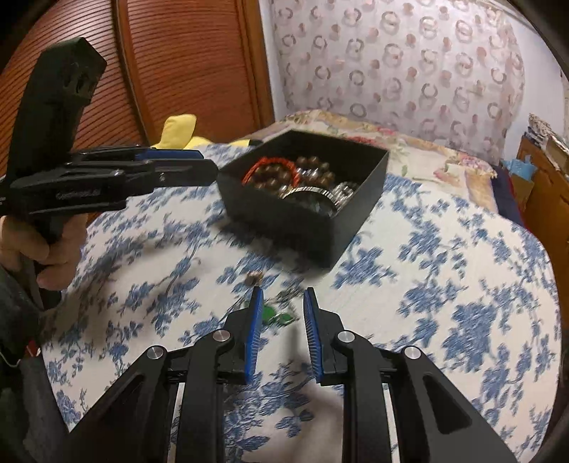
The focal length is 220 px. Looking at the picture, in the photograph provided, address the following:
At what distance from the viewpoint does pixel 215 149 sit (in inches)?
15.27

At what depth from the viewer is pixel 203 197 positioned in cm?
27.0

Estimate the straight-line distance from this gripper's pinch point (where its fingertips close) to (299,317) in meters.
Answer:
0.028

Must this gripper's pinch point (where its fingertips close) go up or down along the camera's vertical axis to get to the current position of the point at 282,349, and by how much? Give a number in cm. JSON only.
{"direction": "down", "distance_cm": 3.6}

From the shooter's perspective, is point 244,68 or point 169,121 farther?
point 244,68

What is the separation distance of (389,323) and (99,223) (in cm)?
42.5

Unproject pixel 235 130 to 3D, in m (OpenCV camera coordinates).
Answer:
(-0.273, -0.621, 1.111)

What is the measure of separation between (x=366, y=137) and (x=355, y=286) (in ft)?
3.696

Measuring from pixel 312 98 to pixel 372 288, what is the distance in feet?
7.185

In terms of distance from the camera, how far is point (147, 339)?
5.60 inches

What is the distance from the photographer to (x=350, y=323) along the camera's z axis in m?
0.140

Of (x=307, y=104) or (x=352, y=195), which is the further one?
(x=307, y=104)

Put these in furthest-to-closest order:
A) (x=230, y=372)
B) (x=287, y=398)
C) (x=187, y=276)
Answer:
(x=187, y=276) > (x=287, y=398) > (x=230, y=372)

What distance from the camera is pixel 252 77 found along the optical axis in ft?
3.372

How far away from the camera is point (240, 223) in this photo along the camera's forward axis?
0.221m

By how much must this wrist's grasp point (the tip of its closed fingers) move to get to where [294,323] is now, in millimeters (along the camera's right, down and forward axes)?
(7, 21, 16)

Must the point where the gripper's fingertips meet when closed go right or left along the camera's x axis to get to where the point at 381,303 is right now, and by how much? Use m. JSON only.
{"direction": "right", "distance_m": 0.071}

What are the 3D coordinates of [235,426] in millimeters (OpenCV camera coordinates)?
(-30, 116, 98)

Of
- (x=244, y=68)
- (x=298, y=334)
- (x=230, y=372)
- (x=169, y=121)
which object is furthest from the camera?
(x=244, y=68)

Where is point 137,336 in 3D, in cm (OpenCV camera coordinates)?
(-12.5, 8.2, 14.4)

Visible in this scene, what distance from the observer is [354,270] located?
16.9 centimetres

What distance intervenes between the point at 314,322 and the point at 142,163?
12.2cm

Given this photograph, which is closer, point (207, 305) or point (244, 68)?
point (207, 305)

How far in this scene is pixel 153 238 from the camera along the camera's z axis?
0.748 feet

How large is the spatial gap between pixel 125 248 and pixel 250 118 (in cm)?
120.3

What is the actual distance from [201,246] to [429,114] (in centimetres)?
202.0

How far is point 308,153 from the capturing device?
25.5 cm
